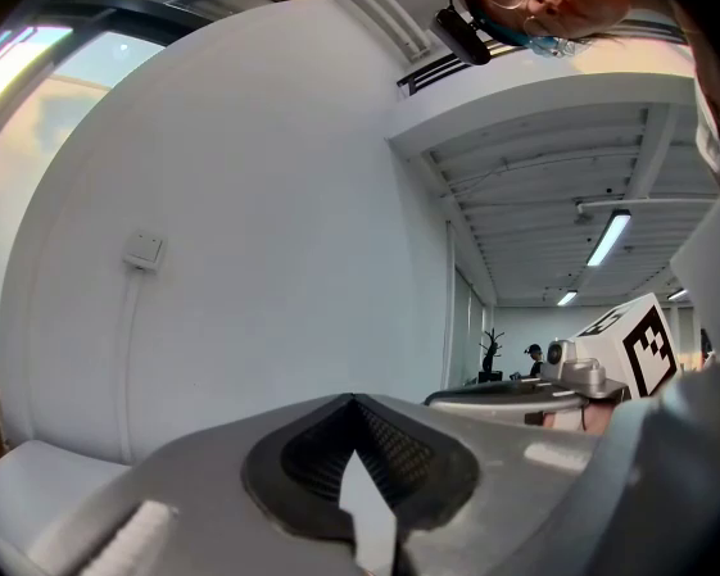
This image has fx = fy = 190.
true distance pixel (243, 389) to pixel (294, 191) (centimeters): 63.0
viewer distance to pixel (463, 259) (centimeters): 245.9
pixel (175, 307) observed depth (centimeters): 33.5
